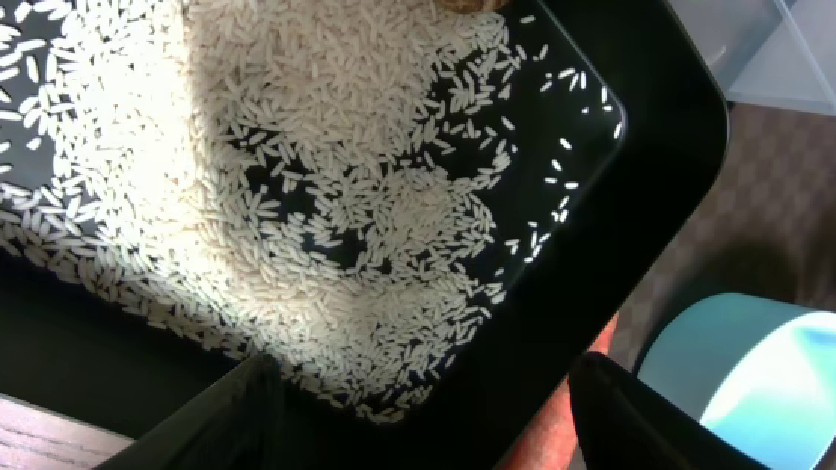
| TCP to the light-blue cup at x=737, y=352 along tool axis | 9 centimeters |
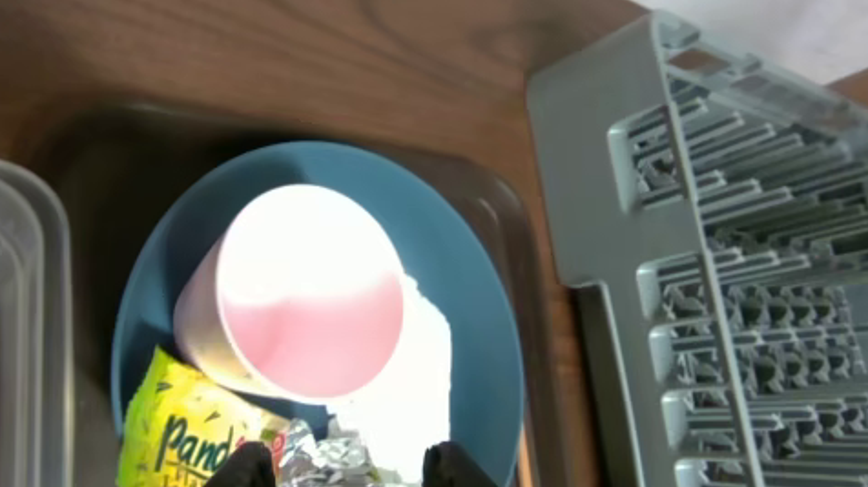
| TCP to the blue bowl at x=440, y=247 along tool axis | 21 centimeters |
